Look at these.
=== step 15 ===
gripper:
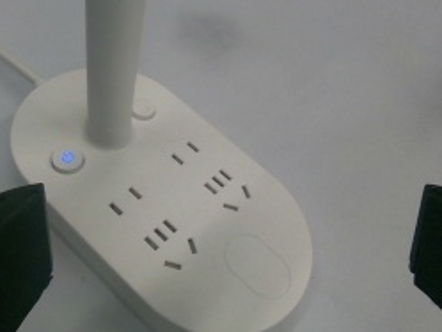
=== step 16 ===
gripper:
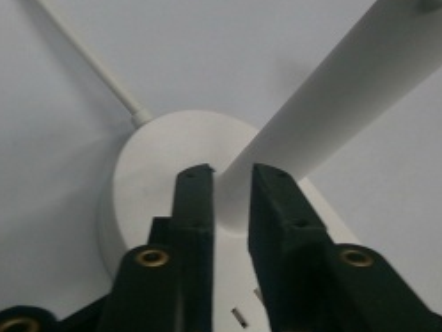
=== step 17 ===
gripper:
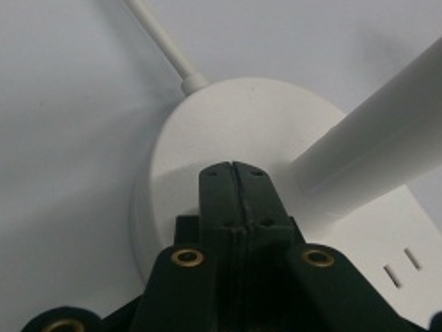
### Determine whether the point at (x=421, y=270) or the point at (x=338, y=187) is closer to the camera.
Should be the point at (x=338, y=187).

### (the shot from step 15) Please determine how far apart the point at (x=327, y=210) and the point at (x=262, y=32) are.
Straight line: 17 centimeters.

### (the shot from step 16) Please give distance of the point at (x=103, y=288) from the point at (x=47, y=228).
I'd say 3 centimeters.

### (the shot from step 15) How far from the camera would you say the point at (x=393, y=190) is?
That's 28 centimeters.

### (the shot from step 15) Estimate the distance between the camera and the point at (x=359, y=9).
Depth: 41 centimeters.

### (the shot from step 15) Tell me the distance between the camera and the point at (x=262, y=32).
34 centimeters, roughly.

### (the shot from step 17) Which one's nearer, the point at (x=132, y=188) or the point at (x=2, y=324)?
Should be the point at (x=2, y=324).

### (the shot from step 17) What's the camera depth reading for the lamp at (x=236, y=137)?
I'd say 13 centimeters.

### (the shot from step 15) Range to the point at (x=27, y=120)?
It's 20 centimeters away.

